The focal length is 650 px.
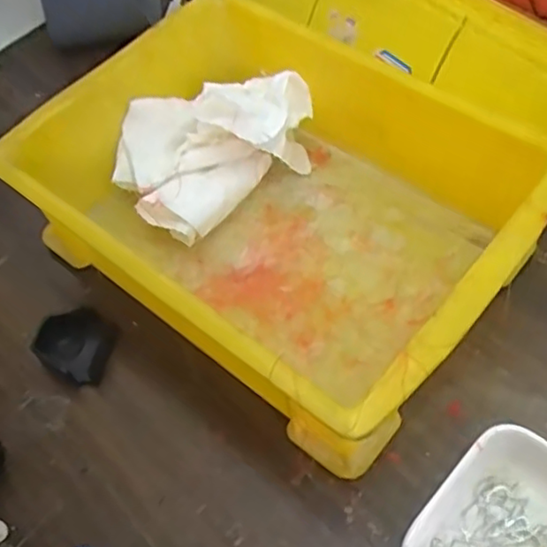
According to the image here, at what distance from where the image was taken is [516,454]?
0.911 ft

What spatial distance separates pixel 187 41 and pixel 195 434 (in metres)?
0.239

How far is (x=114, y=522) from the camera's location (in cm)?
30.5

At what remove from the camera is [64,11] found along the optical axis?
18.09 inches

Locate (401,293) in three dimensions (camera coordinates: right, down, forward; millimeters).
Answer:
(69, 11, 352)

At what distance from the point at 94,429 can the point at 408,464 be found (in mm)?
158

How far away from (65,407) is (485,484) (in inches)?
8.28

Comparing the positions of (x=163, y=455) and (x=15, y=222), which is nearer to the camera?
(x=163, y=455)

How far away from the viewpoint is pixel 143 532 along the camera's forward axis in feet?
0.985

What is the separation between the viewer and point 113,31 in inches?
19.10

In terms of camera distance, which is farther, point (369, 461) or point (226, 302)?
point (226, 302)

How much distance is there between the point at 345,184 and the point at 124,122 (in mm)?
136

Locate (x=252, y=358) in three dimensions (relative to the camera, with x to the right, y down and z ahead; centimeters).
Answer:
(-0.8, 3.4, 26.2)

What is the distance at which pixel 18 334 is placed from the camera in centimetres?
35.9

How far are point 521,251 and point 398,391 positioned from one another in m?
0.085

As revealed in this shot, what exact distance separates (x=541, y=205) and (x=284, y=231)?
0.472 feet

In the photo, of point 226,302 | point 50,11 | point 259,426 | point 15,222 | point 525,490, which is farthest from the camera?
point 15,222

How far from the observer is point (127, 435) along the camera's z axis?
33.0 cm

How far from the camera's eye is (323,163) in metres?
0.408

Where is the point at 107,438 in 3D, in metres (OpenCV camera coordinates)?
(-0.084, 0.083, 0.331)

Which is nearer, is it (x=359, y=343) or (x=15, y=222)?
(x=359, y=343)

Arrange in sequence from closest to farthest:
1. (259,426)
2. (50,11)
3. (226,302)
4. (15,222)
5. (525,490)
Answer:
1. (525,490)
2. (259,426)
3. (226,302)
4. (50,11)
5. (15,222)

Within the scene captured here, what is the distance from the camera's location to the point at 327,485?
30.3 cm
